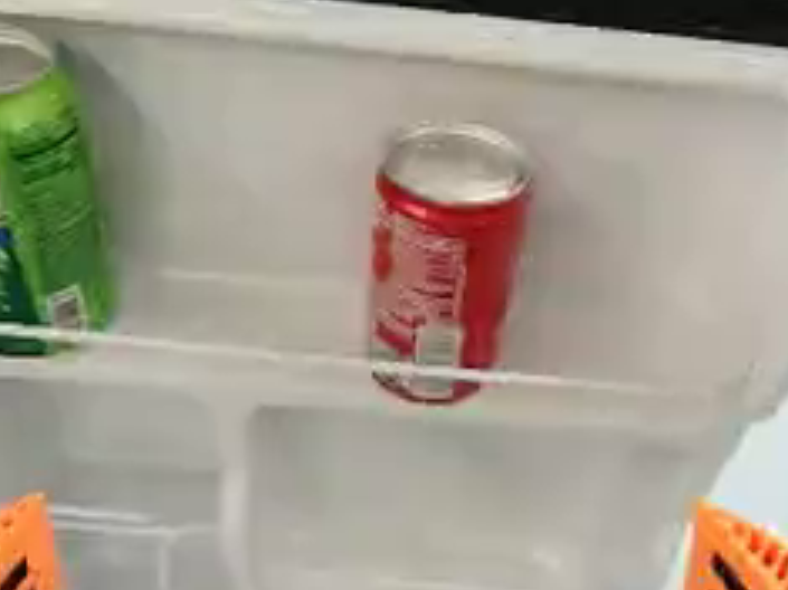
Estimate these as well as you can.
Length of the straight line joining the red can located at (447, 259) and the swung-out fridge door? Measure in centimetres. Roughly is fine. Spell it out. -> twenty-three centimetres
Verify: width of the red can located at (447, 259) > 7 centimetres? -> nope
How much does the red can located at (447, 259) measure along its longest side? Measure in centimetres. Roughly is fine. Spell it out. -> eleven centimetres
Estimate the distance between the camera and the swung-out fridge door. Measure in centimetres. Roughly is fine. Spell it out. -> forty-six centimetres
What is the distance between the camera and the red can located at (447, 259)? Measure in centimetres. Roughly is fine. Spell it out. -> twenty-eight centimetres
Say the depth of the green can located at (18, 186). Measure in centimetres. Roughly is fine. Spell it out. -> twenty-seven centimetres
